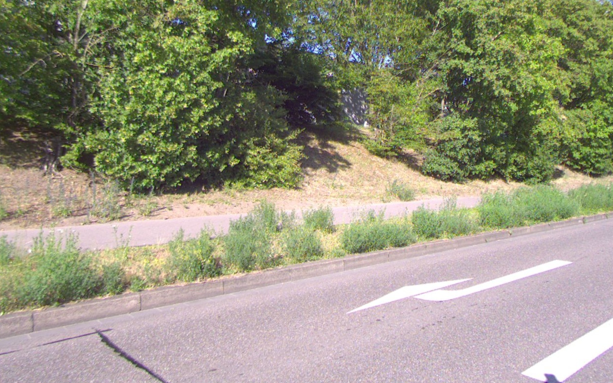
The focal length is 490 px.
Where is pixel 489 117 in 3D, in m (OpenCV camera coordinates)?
(6.93, -2.73, 18.48)

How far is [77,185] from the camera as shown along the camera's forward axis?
32.5 feet

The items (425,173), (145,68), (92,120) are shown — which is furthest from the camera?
(425,173)

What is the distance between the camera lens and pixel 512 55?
16751 millimetres

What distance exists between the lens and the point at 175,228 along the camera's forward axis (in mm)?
8475

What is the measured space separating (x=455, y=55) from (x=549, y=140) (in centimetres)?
727

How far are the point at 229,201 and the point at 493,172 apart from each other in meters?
14.7

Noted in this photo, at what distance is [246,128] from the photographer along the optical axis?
13.6 m

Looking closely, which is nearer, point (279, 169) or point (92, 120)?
point (92, 120)

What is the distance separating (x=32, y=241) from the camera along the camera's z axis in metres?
6.99

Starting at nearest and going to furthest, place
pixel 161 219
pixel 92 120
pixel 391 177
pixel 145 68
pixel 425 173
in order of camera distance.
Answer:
pixel 161 219
pixel 145 68
pixel 92 120
pixel 391 177
pixel 425 173

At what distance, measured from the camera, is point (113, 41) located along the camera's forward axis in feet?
33.3

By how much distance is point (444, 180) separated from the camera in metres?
18.1

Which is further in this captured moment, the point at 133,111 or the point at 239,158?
the point at 239,158

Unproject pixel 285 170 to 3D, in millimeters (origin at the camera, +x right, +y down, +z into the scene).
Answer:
(-564, -543, 13011)

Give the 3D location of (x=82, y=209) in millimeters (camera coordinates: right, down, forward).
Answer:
(-4178, 319, 9036)

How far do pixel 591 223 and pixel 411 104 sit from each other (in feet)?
33.9

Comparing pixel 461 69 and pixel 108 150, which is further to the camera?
pixel 461 69

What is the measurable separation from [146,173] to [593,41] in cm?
2628

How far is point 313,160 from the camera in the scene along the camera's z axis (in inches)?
616

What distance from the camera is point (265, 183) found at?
42.1 ft

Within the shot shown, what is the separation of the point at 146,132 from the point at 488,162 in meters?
14.3

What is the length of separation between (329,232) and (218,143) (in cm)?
488
